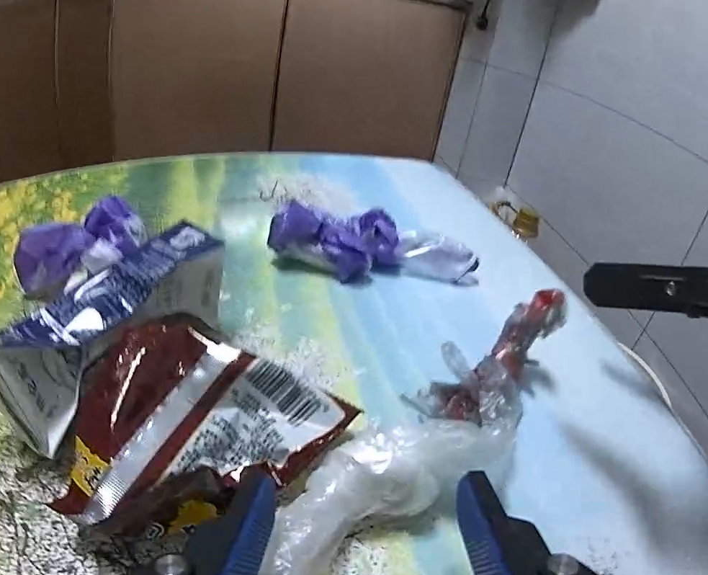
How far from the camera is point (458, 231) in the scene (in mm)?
378

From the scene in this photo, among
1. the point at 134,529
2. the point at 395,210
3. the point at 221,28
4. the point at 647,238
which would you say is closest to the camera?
the point at 134,529

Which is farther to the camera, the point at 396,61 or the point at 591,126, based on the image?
the point at 396,61

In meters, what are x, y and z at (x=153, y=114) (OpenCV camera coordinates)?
(-0.523, -0.478, 1.030)

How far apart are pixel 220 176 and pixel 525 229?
1.952 ft

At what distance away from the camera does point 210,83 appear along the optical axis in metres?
1.018

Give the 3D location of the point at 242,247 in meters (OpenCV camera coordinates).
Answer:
(-0.078, -0.030, 0.306)

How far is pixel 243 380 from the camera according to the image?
16.8 centimetres

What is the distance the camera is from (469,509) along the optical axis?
9.9cm

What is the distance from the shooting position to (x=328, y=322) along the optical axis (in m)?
0.249

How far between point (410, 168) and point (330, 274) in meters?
0.263

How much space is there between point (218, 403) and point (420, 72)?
1.136 m

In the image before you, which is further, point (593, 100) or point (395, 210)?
point (593, 100)

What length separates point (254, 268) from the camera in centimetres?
28.6

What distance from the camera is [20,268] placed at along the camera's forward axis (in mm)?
222

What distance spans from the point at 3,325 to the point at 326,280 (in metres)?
0.212

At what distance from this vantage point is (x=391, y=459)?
0.143m

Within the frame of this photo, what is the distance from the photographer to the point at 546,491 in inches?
6.72

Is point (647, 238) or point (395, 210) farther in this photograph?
point (647, 238)

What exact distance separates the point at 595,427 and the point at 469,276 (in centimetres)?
14.5

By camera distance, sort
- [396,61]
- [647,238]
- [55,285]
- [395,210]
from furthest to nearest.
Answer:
[396,61] → [647,238] → [395,210] → [55,285]

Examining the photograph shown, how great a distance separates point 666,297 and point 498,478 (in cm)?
10.6

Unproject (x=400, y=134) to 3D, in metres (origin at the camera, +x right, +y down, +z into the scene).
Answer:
(0.123, -0.430, 1.181)
